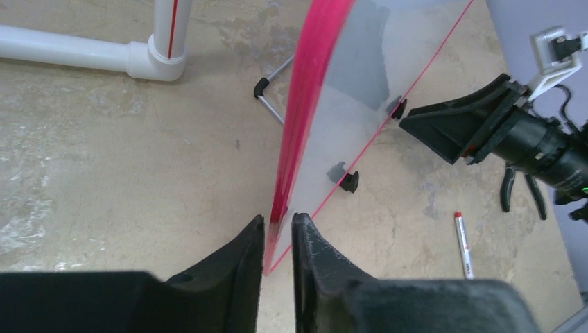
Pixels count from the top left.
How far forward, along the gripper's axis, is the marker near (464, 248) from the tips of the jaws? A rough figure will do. around 13cm
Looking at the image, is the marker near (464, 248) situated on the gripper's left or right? right
